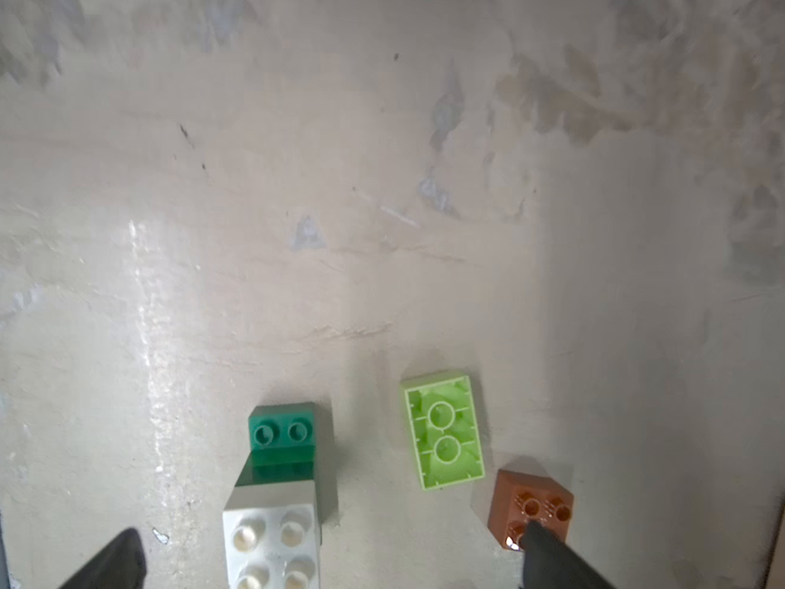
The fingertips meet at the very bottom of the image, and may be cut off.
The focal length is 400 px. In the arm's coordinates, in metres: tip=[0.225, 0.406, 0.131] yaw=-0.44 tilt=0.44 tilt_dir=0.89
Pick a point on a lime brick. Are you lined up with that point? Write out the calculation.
Lime brick: pixel (445, 432)
Spot straight below the gripper: (312, 437)
Offset right in the image ≈ 0.066 m
Offset up in the image ≈ 0.001 m
Image right, in the arm's axes = (cos(yaw), sin(yaw)) = (cos(-0.44), sin(-0.44)) = (0.905, -0.426)
Image up, in the arm's axes = (-sin(yaw), cos(yaw)) = (0.426, 0.905)
Move = offset right * image right + offset up * image up = 0.066 * (0.905, -0.426) + 0.001 * (0.426, 0.905) = (0.060, -0.027) m
Goal = tip + move = (0.225, 0.406) + (0.060, -0.027) = (0.285, 0.379) m
Distance to move = sqrt(0.060^2 + (-0.027)^2) = 0.066 m
Lined up (within 0.02 m)? 0.066 >= 0.02, so no
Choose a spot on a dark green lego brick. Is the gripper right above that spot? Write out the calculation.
Dark green lego brick: pixel (284, 435)
Spot straight below the gripper: (312, 437)
Offset right in the image ≈ -0.013 m
Offset up in the image ≈ 0.000 m
Image right, in the arm's axes = (cos(yaw), sin(yaw)) = (cos(-0.44), sin(-0.44)) = (0.905, -0.426)
Image up, in the arm's axes = (-sin(yaw), cos(yaw)) = (0.426, 0.905)
Move = offset right * image right + offset up * image up = -0.013 * (0.905, -0.426) + 0.000 * (0.426, 0.905) = (-0.012, 0.006) m
Goal = tip + move = (0.225, 0.406) + (-0.012, 0.006) = (0.213, 0.412) m
Distance to move = sqrt((-0.012)^2 + 0.006^2) = 0.013 m
Lined up (within 0.02 m)? 0.013 < 0.02, so yes
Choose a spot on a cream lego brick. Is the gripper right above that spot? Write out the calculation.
Cream lego brick: pixel (272, 552)
Spot straight below the gripper: (312, 437)
Offset right in the image ≈ -0.016 m
Offset up in the image ≈ -0.022 m
Image right, in the arm's axes = (cos(yaw), sin(yaw)) = (cos(-0.44), sin(-0.44)) = (0.905, -0.426)
Image up, in the arm's axes = (-sin(yaw), cos(yaw)) = (0.426, 0.905)
Move = offset right * image right + offset up * image up = -0.016 * (0.905, -0.426) + (-0.022) * (0.426, 0.905) = (-0.024, -0.013) m
Goal = tip + move = (0.225, 0.406) + (-0.024, -0.013) = (0.201, 0.393) m
Distance to move = sqrt((-0.024)^2 + (-0.013)^2) = 0.027 m
Lined up (within 0.02 m)? 0.027 >= 0.02, so no
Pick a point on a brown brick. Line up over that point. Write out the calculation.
Brown brick: pixel (529, 504)
Spot straight below the gripper: (312, 437)
Offset right in the image ≈ 0.110 m
Offset up in the image ≈ -0.033 m
Image right, in the arm's axes = (cos(yaw), sin(yaw)) = (cos(-0.44), sin(-0.44)) = (0.905, -0.426)
Image up, in the arm's axes = (-sin(yaw), cos(yaw)) = (0.426, 0.905)
Move = offset right * image right + offset up * image up = 0.110 * (0.905, -0.426) + (-0.033) * (0.426, 0.905) = (0.085, -0.077) m
Goal = tip + move = (0.225, 0.406) + (0.085, -0.077) = (0.310, 0.329) m
Distance to move = sqrt(0.085^2 + (-0.077)^2) = 0.115 m
Lined up already (within 0.02 m)? 0.115 >= 0.02, so no
